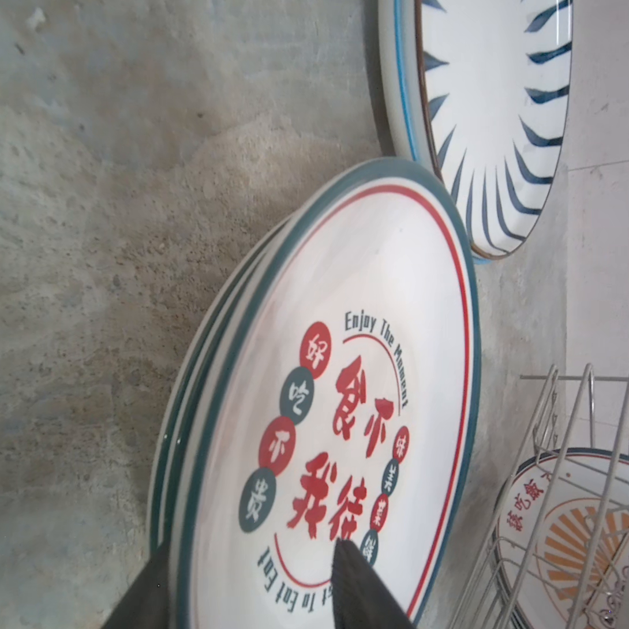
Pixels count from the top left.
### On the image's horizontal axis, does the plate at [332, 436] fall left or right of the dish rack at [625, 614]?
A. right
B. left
B

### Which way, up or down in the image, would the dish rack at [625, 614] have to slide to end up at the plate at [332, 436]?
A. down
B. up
B

